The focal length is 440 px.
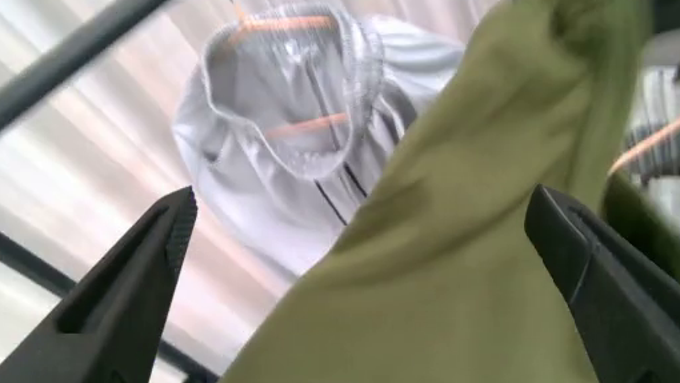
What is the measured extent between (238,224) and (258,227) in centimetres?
3.6

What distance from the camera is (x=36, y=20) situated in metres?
0.835

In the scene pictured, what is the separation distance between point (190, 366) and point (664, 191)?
0.788 metres

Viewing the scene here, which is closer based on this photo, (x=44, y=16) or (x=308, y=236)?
(x=308, y=236)

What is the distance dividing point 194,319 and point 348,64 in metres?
1.091

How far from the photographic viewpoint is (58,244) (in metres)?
0.996

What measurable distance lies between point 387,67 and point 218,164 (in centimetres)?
27.9

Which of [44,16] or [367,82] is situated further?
[44,16]

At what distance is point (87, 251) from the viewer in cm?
103.8

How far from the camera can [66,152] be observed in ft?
3.121

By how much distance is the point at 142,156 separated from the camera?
1050 mm

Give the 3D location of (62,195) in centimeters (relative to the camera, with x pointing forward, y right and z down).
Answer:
(97.0, -63.9, 0.9)

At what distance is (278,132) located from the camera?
1.827 ft

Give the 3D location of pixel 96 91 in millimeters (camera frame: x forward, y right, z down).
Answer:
(953, -542, -222)

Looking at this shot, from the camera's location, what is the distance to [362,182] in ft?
1.772

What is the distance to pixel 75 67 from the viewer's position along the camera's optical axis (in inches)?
14.00

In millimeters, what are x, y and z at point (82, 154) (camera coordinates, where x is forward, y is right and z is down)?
(972, -591, -85)

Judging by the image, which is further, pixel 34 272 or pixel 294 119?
pixel 294 119

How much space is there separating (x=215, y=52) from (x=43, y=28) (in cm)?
61.0

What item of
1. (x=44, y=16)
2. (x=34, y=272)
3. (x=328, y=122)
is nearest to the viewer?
(x=34, y=272)

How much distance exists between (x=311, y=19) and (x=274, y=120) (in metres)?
0.167

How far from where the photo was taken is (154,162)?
1072 mm

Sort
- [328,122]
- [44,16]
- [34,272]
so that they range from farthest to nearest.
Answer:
[44,16] > [328,122] > [34,272]
